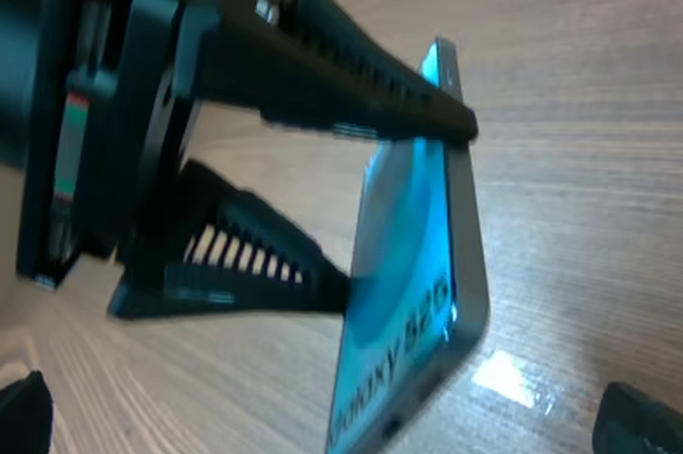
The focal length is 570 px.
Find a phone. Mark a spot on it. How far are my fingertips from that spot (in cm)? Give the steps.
Where the fingertips would meet: at (322, 409), depth: about 9.5 cm
Phone: at (416, 316), depth: about 11.8 cm
Ahead = object depth - fingertip depth = 11.8 - 9.5 = 2.3 cm
Right of the fingertips: about 2.0 cm
Down from the fingertips: about -1.1 cm
Total distance = sqrt(ahead^2 + right^2 + down^2) = sqrt(2.3^2 + 2.0^2 + (-1.1)^2) = 3.2 cm
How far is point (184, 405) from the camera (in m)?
0.410
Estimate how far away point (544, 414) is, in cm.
24.7
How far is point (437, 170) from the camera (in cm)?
14.1
